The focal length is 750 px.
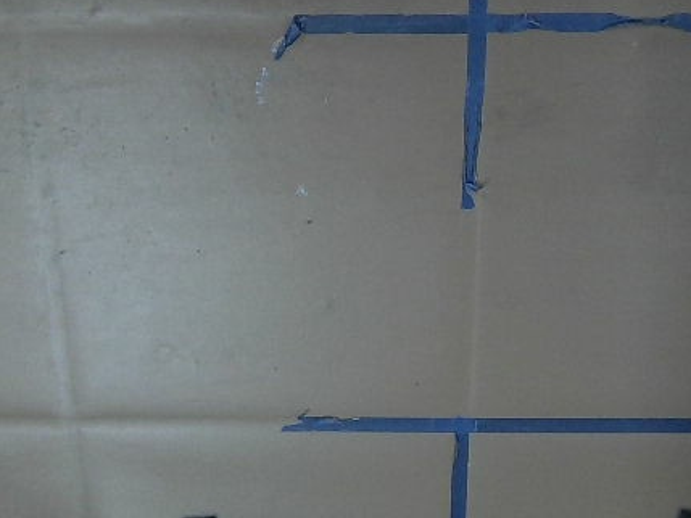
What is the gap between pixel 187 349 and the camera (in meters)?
0.47

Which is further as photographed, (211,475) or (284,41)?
(211,475)

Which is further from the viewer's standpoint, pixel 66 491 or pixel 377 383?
pixel 66 491

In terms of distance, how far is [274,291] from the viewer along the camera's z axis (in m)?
0.45

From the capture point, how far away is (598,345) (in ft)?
1.47

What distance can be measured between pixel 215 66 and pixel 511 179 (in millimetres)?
177

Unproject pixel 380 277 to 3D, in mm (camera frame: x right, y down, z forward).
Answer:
(21, 11, 446)

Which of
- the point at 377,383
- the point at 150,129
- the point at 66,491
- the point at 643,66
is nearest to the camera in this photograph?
the point at 643,66

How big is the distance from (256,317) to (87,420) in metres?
0.13

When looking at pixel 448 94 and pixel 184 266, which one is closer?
pixel 448 94

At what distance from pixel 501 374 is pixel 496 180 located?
0.396ft

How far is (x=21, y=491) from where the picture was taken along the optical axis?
0.50 metres

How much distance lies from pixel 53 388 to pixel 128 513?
98mm

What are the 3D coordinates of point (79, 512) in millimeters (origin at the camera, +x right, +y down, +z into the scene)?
(-174, 167, 503)

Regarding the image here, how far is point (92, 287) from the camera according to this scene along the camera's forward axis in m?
0.46

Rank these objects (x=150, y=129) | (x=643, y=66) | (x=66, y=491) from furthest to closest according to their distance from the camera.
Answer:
(x=66, y=491) > (x=150, y=129) > (x=643, y=66)

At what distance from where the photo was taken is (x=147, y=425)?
482 mm

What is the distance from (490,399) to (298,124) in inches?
8.06

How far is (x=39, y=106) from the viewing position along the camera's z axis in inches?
16.95

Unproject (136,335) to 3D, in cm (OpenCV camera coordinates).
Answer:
(-12.7, 4.7, 46.5)

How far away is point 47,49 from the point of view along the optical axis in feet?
1.38

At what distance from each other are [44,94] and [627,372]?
1.242ft

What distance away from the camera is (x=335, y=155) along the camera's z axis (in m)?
0.43
